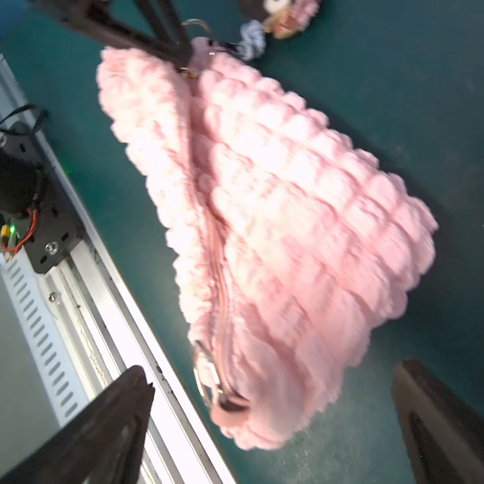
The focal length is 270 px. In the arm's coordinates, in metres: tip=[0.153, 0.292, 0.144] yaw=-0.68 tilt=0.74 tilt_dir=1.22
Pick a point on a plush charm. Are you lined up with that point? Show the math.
Plush charm: at (284, 15)
Going straight down, the gripper lands at: (293, 356)
Error right in the image ≈ -0.014 m
Error up in the image ≈ 0.272 m
Image right, in the arm's axes = (cos(yaw), sin(yaw)) = (cos(-0.68), sin(-0.68)) = (0.778, -0.629)
Image up, in the arm's axes = (-sin(yaw), cos(yaw)) = (0.629, 0.778)
Move = error right · image right + error up · image up = -0.014 · (0.778, -0.629) + 0.272 · (0.629, 0.778) = (0.160, 0.220) m
New position = tip + move = (0.153, 0.292) + (0.160, 0.220) = (0.313, 0.512) m
Distance to move = √(0.160² + 0.220²) = 0.272 m
Lined up (within 0.02 m)? 0.272 ≥ 0.02, so no
